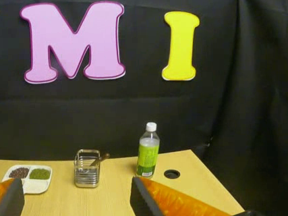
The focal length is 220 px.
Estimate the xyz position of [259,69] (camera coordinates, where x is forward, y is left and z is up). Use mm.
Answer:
(920, -557, 187)

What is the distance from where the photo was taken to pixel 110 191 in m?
0.635

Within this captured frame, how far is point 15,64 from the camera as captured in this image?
654mm

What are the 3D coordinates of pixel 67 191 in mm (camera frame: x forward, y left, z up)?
(608, 216, -302)

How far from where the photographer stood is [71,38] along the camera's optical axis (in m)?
0.696

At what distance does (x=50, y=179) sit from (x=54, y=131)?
21.8cm

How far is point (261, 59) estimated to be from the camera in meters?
0.906

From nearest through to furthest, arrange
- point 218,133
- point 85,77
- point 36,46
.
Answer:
point 36,46, point 85,77, point 218,133

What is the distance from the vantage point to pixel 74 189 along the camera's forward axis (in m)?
0.626

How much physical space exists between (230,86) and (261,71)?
187 mm

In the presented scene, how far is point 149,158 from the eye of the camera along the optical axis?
0.667 metres

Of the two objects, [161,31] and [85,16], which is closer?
[85,16]

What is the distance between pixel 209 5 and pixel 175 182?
821 millimetres

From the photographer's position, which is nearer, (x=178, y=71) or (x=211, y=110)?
(x=178, y=71)

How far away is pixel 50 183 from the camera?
2.095 feet

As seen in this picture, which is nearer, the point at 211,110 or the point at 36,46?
the point at 36,46

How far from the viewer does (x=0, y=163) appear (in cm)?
69.2

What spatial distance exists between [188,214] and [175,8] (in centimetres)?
87.8

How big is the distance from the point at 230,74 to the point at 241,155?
447mm

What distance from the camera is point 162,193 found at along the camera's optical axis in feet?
0.420

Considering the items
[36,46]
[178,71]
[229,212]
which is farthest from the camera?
[178,71]

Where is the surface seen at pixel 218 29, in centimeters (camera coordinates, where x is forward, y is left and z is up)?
(91.6, -36.1, 39.0)

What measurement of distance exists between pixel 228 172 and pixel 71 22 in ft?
3.542
